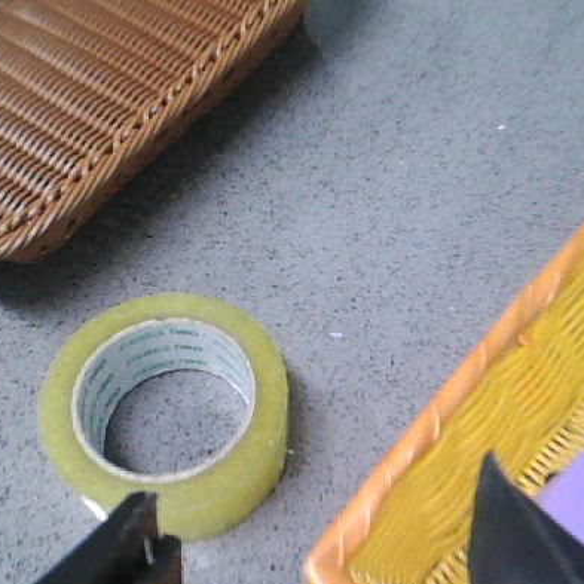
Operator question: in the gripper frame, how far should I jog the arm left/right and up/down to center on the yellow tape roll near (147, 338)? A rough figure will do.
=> 8 centimeters to the left, 5 centimeters down
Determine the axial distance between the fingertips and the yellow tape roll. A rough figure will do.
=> about 23 centimeters
